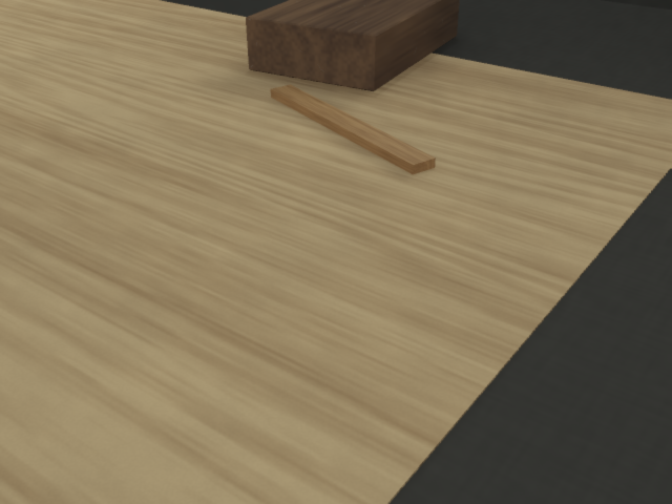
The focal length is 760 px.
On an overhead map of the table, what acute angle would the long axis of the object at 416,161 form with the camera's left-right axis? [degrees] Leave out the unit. 55
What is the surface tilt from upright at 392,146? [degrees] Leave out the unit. 89
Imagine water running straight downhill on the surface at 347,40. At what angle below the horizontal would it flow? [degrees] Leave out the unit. 90
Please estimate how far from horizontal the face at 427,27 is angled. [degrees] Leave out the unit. 90
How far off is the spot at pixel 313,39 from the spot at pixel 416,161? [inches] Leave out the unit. 5
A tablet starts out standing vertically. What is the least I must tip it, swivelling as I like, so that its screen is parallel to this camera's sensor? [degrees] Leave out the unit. 31
